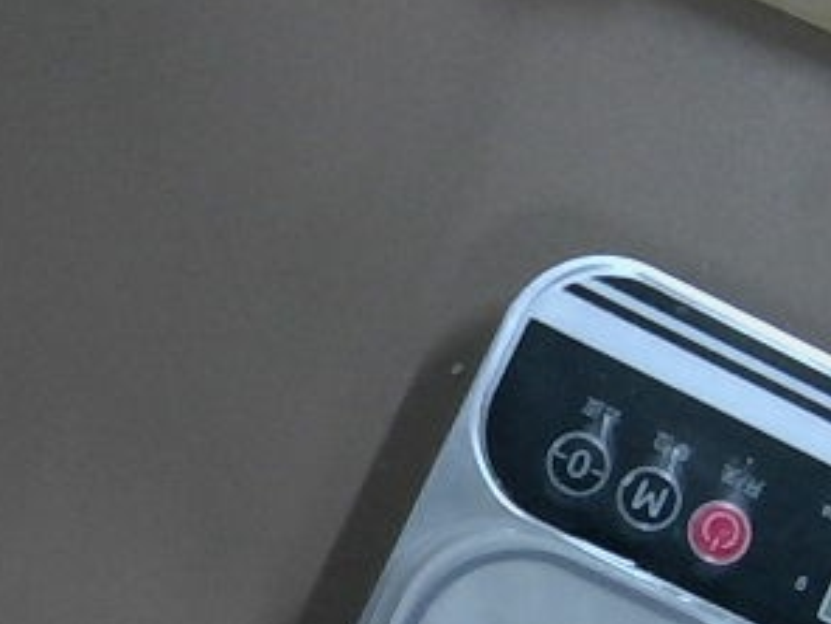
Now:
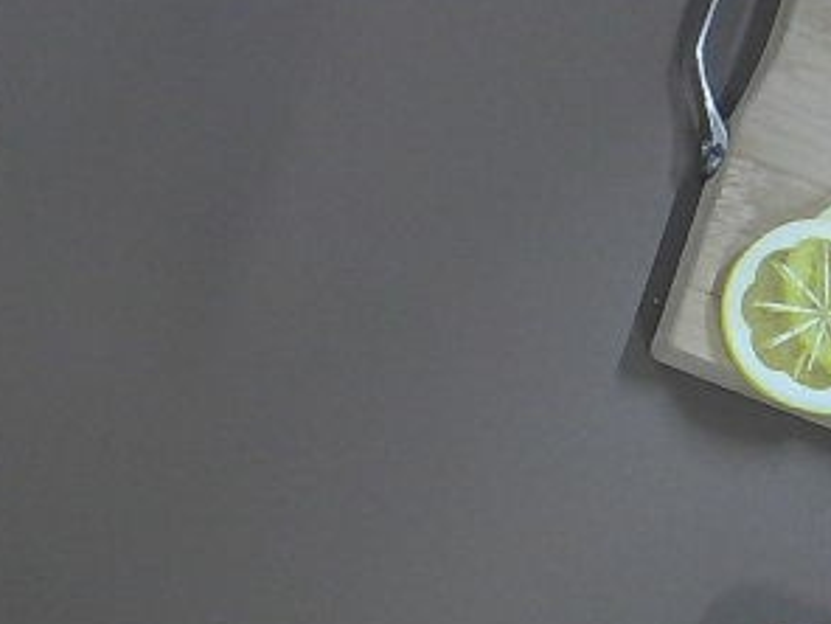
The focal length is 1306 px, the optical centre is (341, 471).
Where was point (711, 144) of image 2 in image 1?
out of view
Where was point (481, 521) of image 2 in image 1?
[131, 87]
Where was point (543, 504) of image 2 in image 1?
[230, 65]
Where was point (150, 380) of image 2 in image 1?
out of view
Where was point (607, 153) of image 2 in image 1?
out of view
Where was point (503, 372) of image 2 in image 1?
out of view
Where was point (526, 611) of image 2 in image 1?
[195, 227]
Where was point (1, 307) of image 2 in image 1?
out of view
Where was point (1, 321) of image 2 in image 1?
out of view
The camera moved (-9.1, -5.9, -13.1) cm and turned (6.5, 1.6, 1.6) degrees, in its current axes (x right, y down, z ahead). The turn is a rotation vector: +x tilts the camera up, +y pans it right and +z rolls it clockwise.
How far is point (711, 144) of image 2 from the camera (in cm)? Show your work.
Match in image 1: out of view, so can't triangulate
Estimated depth ≈ 40.5 cm
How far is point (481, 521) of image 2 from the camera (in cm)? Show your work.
Match in image 1: (131, 87)
Lens distortion: small
With the camera's turn undone = (131, 87) rotated by (-6.5, -1.6, -1.6) degrees = (91, 248)
Shift in x = 91 - 481 = -390 px
Pixels from centre = 91 - 341 = -250 px
Depth = (focal length · move right - pixels from centre · move ahead) / shift = (1306 · (-9.1) - (-250) · (-13.1)) / (-390) = (-11884.6 - 3275) / (-390) = -15159.6 / (-390) = 38.9 cm
